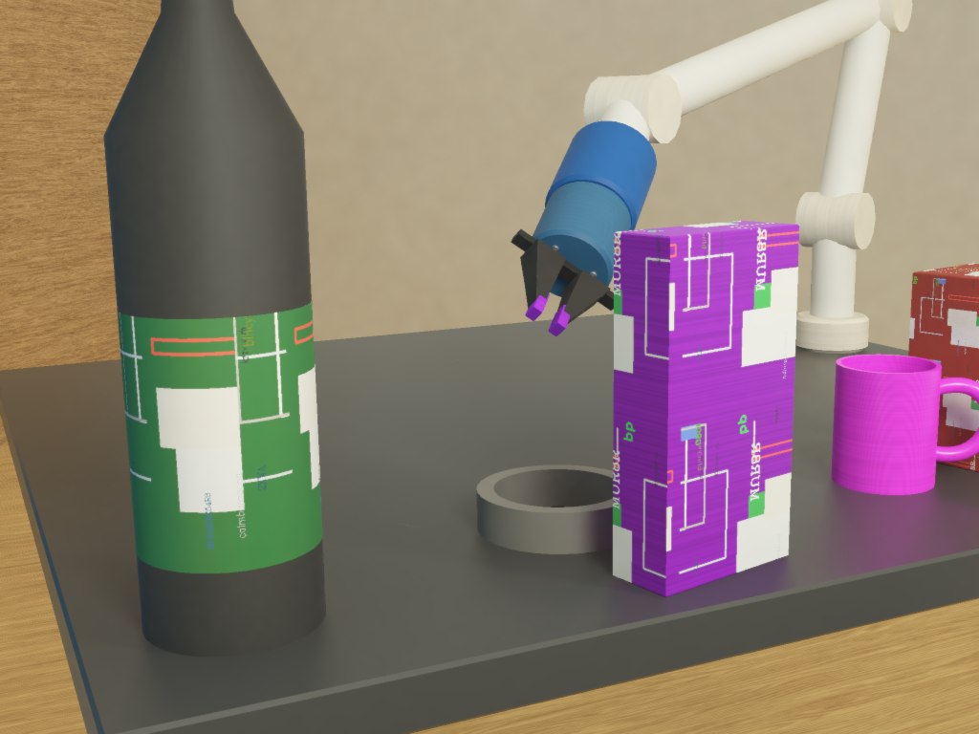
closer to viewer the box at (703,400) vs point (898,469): the box at (703,400)
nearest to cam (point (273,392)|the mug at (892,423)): point (273,392)
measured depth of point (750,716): 2042 millimetres
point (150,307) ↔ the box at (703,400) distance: 268 millimetres
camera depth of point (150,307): 517 millimetres
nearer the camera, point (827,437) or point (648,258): point (648,258)
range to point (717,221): 4196 millimetres
